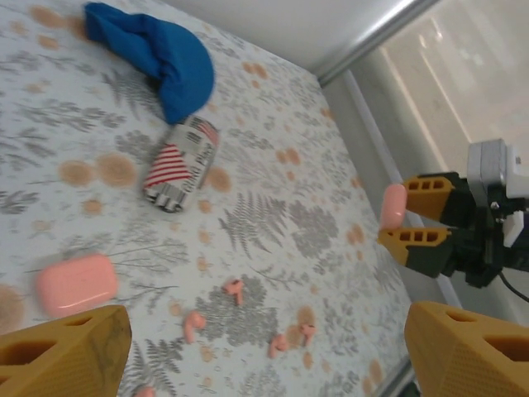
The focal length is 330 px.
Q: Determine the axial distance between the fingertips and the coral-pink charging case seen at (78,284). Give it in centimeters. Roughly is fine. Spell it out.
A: Fourteen centimetres
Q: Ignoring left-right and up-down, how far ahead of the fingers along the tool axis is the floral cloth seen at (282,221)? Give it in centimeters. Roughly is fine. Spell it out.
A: Thirty-nine centimetres
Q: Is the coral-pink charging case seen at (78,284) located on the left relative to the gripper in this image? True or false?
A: True
